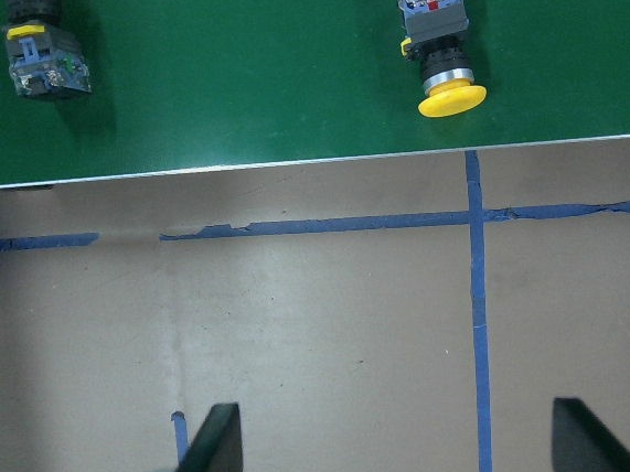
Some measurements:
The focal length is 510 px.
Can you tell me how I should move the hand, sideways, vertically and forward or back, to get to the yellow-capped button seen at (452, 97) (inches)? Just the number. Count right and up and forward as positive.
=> 1.6, 4.6, 5.2
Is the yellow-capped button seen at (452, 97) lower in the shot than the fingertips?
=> no
